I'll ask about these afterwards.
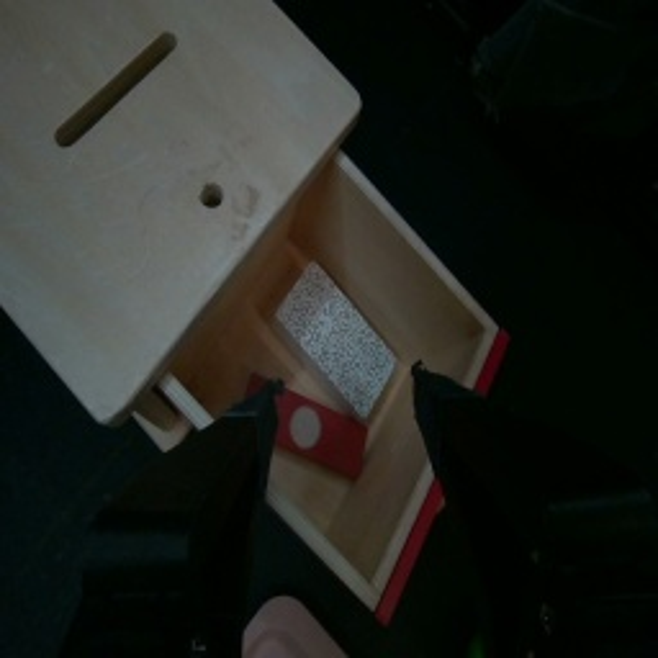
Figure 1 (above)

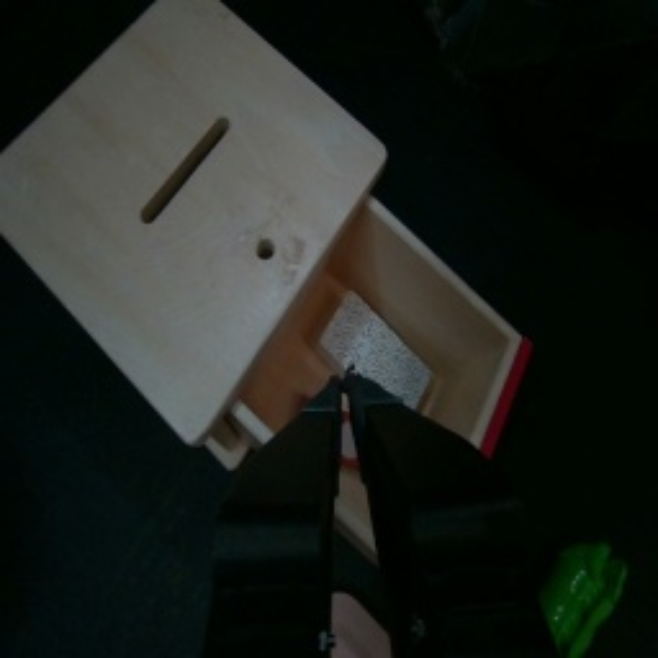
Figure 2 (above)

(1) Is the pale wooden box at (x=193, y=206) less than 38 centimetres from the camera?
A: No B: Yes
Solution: B
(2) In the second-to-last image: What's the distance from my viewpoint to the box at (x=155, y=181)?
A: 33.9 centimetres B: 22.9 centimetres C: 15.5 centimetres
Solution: C
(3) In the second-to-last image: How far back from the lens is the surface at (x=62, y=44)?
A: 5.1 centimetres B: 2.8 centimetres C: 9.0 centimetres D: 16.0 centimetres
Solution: D
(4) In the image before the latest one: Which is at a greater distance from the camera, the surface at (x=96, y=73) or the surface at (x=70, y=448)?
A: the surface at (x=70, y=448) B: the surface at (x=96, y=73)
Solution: A
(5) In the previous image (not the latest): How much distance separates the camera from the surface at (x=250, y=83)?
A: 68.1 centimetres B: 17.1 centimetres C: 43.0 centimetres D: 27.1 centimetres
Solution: B
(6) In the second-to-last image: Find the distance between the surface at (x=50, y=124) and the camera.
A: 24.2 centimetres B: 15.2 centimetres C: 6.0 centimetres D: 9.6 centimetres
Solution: B
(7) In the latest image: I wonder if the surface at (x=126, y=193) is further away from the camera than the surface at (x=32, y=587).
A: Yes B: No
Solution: B
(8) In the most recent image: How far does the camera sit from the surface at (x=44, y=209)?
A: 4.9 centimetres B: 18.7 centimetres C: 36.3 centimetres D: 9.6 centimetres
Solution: B
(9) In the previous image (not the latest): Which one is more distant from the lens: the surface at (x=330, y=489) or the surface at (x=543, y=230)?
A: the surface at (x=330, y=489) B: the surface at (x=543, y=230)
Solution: B
